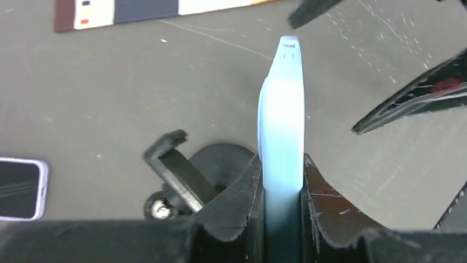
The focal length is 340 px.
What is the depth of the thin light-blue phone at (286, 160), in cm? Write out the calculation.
Actual span ≈ 1.3 cm
Edges: (260, 160), (303, 160)
Span in pixels = 303 - 260 = 43 px
Distance = focal length · actual span / span in pixels = 340 · 1.3 / 43 = 10.3 cm
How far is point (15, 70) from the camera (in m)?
0.454
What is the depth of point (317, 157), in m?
0.408
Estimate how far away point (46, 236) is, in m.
0.034
